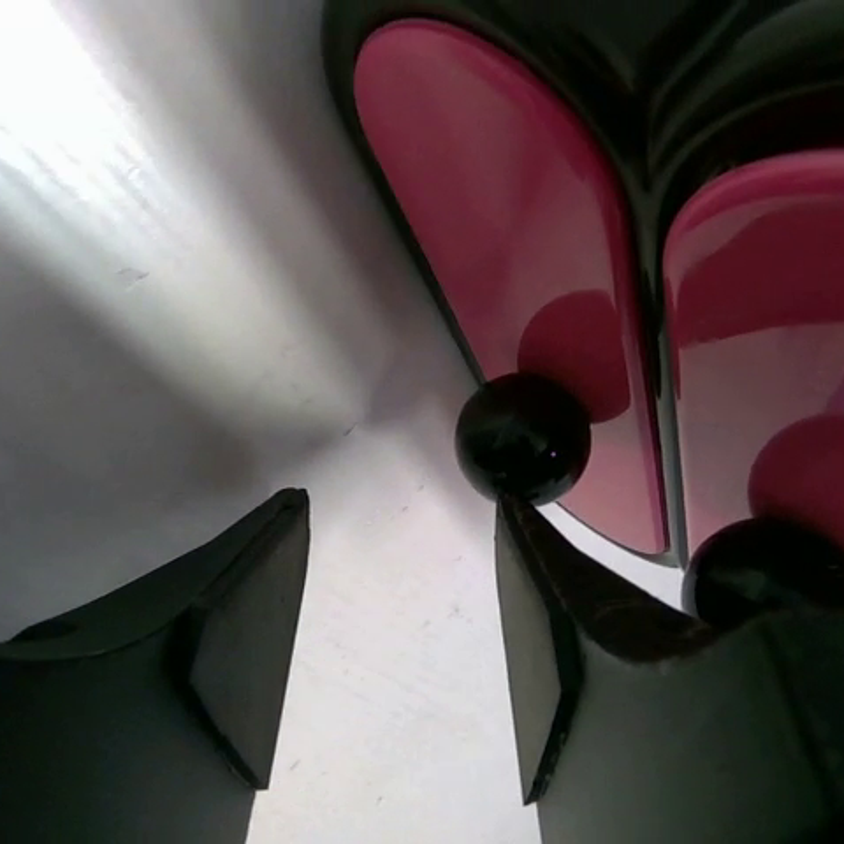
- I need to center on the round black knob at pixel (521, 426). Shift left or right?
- Right.
